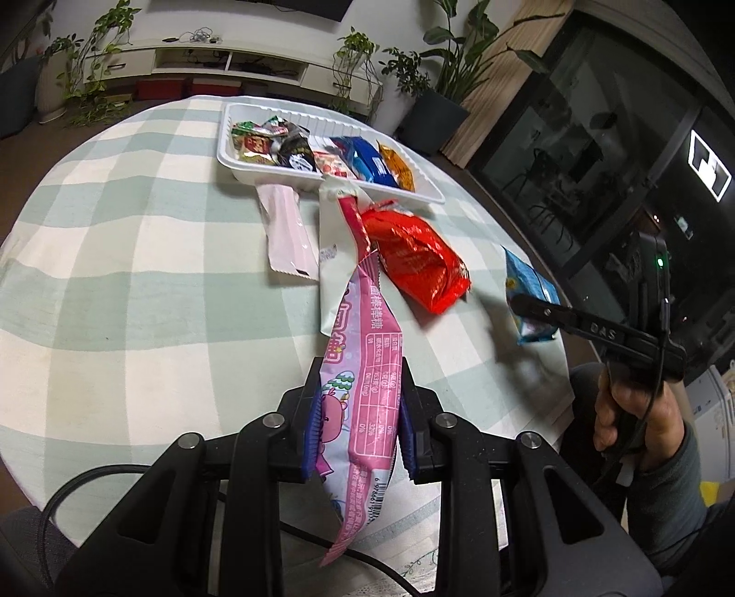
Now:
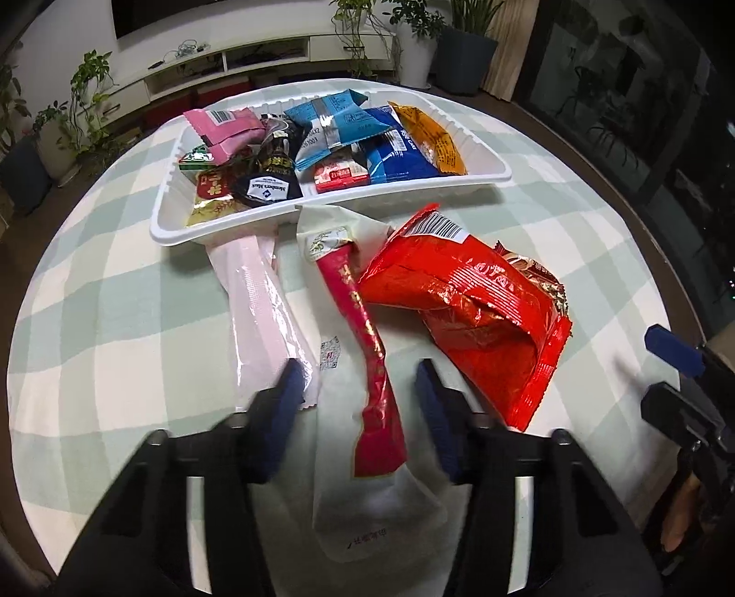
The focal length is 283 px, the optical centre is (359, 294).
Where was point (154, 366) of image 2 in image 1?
[198, 239]
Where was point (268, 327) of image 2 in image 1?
[294, 232]
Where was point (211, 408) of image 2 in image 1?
[243, 270]
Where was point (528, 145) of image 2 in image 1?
[464, 195]
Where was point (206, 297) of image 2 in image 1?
[244, 212]
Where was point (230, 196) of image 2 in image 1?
[269, 156]
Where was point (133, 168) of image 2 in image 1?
[173, 118]
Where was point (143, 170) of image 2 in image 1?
[184, 123]
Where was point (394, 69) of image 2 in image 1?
[368, 115]
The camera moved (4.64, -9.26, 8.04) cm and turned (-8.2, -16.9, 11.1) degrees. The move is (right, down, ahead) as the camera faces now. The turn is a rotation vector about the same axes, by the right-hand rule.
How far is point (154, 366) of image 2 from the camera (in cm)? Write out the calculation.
Match in image 1: (198, 239)
Lens distortion: too large to triangulate
Depth by eye ≈ 12.8 cm
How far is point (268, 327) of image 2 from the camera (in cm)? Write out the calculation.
Match in image 1: (294, 232)
Lens distortion: small
With the camera's turn undone = (294, 232) rotated by (8.2, 16.9, -11.1) degrees = (363, 196)
Shift in y = 196 - 327 = -131 px
Pixels from centre = 196 - 294 = -98 px
Depth = (focal length · move down - pixels from centre · move ahead) / shift = (283 · (-9.26) - (-98) · 8.04) / (-131) = (-2620.58 - (-787.92)) / (-131) = -1832.66 / (-131) = 14.0 cm
